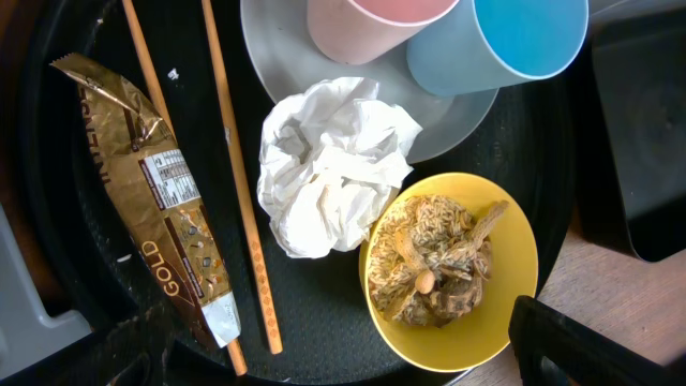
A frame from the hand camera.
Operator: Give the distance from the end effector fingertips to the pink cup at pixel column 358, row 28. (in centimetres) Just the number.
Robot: 13.6
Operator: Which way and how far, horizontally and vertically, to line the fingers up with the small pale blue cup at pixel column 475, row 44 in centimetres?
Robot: right 6.6, up 6.3
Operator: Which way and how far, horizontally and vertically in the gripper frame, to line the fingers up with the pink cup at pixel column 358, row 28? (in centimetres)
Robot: right 0.8, up 7.0
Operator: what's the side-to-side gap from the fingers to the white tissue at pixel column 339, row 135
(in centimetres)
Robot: left 0.2
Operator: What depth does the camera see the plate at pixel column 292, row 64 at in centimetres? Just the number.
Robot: 22.4
